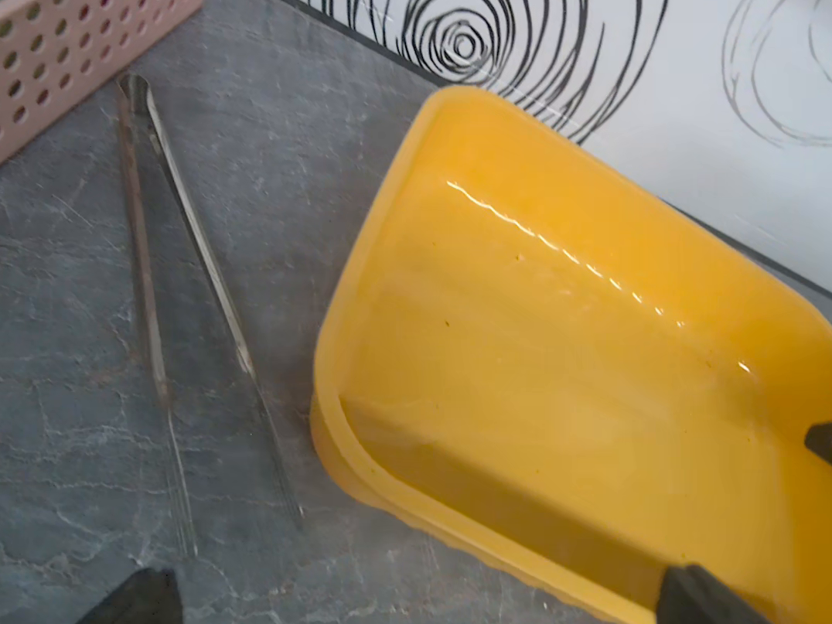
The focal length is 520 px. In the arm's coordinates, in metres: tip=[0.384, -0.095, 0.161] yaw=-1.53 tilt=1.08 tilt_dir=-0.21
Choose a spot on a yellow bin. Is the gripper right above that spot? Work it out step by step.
Yellow bin: at (577, 381)
Where the gripper would land: (255, 618)
Error right in the picture ≈ 0.186 m
Error up in the picture ≈ 0.128 m
Picture right, in the arm's axes = (cos(yaw), sin(yaw)) = (cos(-1.53), sin(-1.53)) = (0.041, -0.999)
Picture up, in the arm's axes = (-sin(yaw), cos(yaw)) = (0.999, 0.041)
Move = error right * picture right + error up * picture up = 0.186 * (0.041, -0.999) + 0.128 * (0.999, 0.041) = (0.135, -0.181) m
Target = tip + move = (0.384, -0.095) + (0.135, -0.181) = (0.519, -0.276) m
Length of the move = sqrt(0.135^2 + (-0.181)^2) = 0.226 m
Lined up (within 0.02 m)? 0.226 >= 0.02, so no
